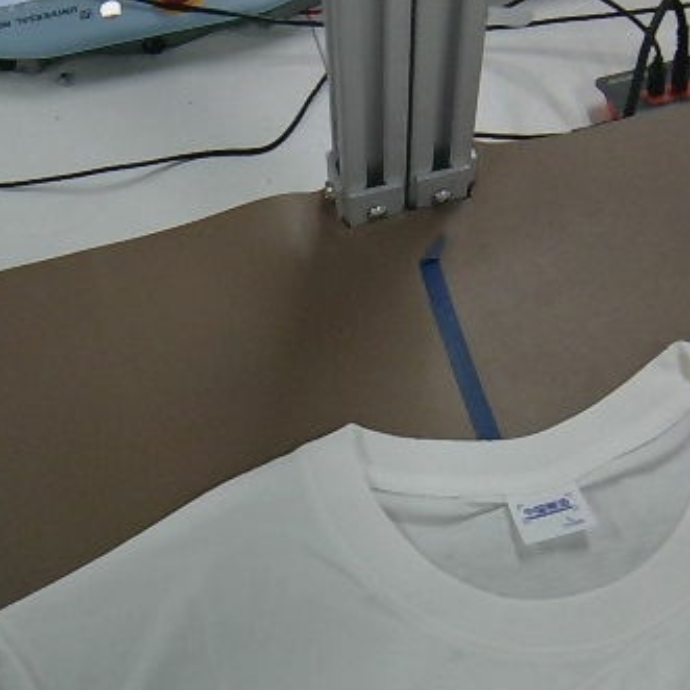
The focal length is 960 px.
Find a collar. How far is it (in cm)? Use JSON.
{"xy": [545, 524], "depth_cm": 40.0}
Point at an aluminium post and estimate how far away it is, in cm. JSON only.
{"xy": [405, 94], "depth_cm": 41.0}
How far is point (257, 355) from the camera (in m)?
0.46
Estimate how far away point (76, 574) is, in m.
0.42
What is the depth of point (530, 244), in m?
0.46
